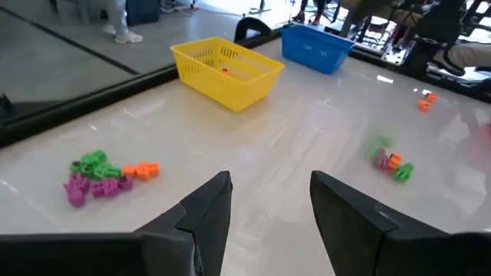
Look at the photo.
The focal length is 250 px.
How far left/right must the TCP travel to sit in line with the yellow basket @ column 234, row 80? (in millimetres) Left 30 mm
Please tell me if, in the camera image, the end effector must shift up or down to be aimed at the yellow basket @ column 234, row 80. Up
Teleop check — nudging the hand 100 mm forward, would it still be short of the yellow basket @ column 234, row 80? Yes
